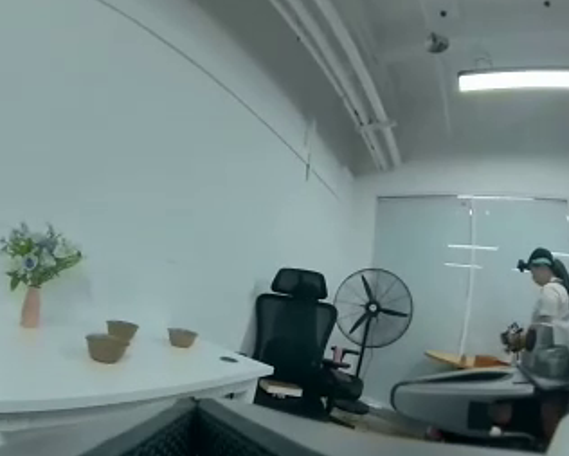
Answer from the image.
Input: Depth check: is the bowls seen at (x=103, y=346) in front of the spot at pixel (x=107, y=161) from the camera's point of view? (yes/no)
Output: yes
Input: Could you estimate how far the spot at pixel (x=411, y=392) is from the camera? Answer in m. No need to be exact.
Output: ~0.18 m
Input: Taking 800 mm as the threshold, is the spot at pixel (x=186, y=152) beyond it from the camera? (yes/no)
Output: yes
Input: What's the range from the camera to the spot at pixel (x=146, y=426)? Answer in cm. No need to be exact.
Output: ~6 cm
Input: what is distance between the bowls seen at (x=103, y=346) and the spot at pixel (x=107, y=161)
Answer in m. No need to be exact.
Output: ~0.76 m
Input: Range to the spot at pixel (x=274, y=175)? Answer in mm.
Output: ~2014 mm
